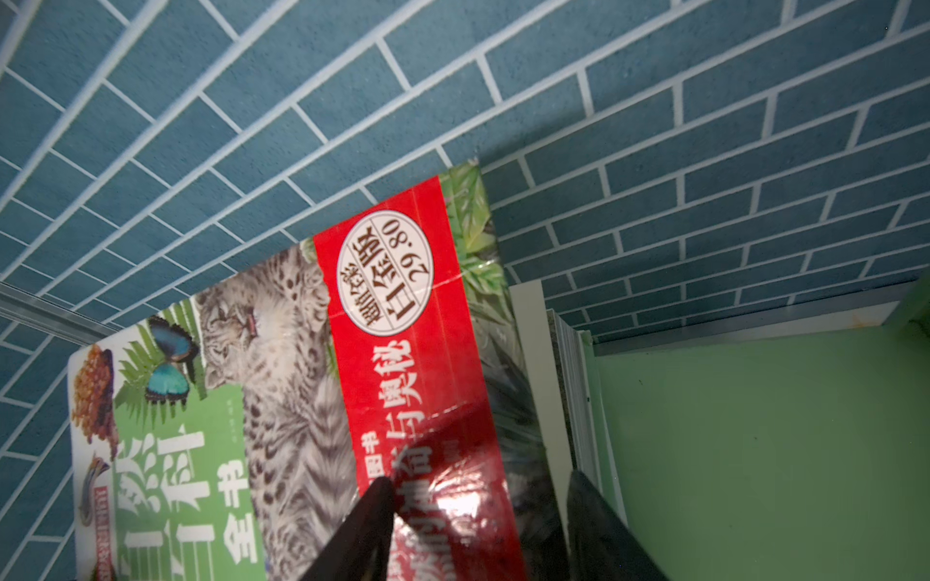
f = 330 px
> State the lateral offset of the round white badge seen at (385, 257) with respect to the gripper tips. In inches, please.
Something like 1.0 inches to the left.
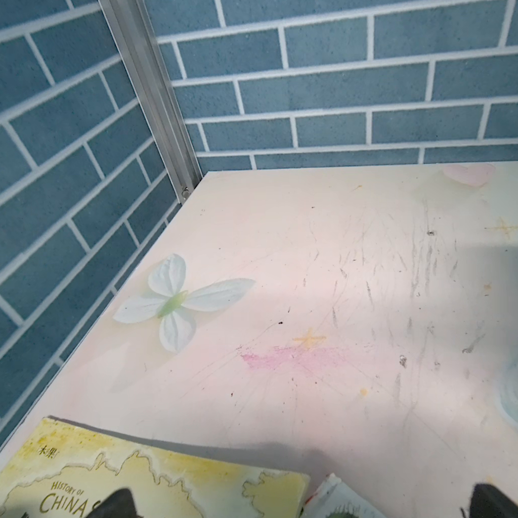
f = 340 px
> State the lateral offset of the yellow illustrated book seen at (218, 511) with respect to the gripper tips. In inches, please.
Something like 1.6 inches to the left.
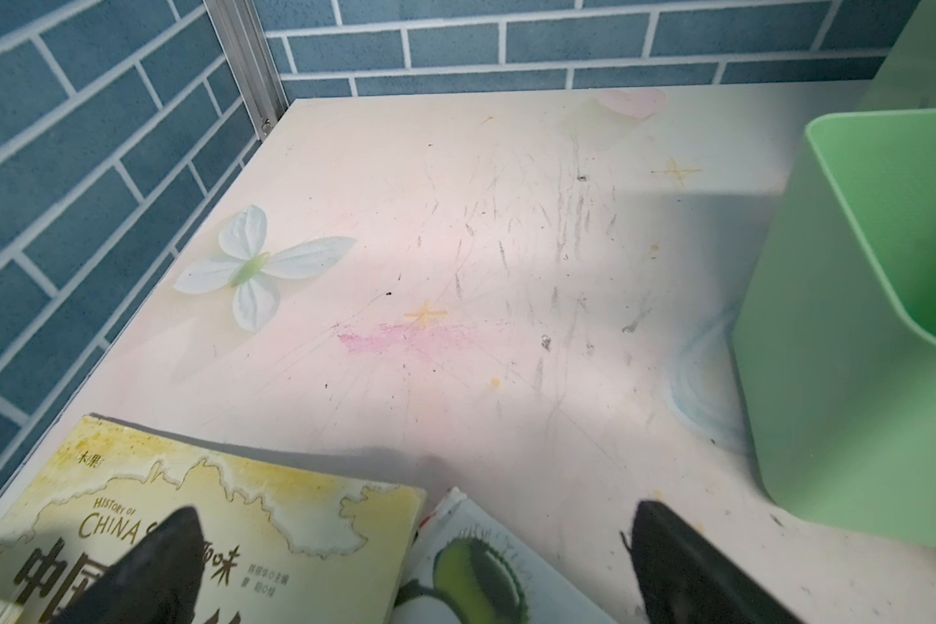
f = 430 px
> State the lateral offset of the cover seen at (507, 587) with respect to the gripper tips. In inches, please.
Something like 1.3 inches to the right.
